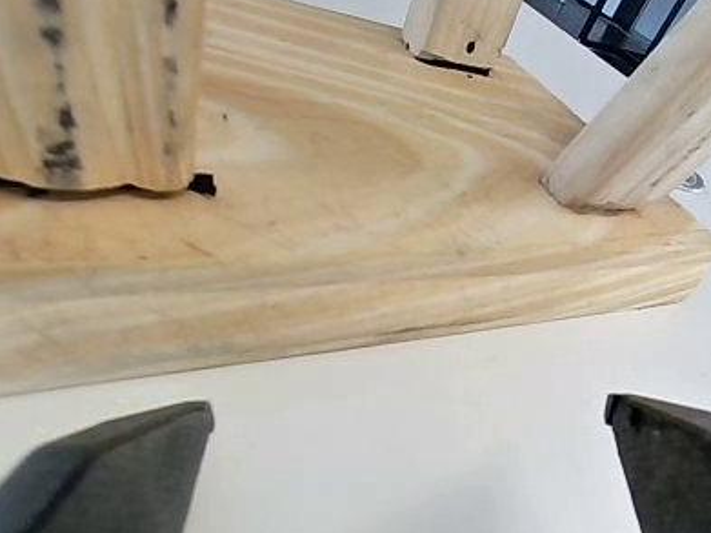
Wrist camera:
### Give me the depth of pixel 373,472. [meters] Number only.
0.112

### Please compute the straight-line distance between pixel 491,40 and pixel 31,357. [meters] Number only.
0.220

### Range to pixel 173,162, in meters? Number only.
0.123

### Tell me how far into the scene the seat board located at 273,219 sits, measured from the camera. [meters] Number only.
0.133

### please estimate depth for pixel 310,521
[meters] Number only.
0.102

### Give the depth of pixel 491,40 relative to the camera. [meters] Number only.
0.253

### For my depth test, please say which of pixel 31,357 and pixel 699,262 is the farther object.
pixel 699,262

